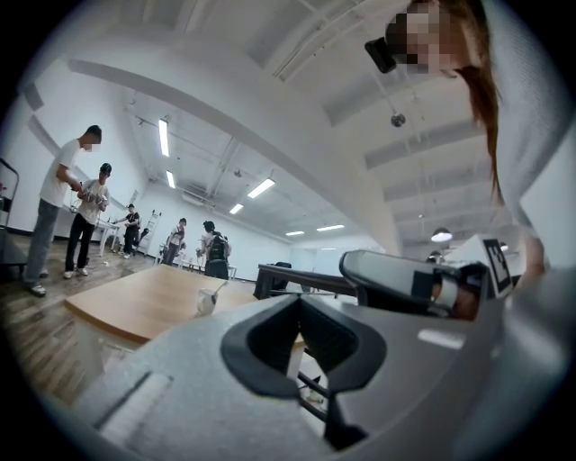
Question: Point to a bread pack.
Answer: not visible

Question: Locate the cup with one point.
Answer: column 205, row 302

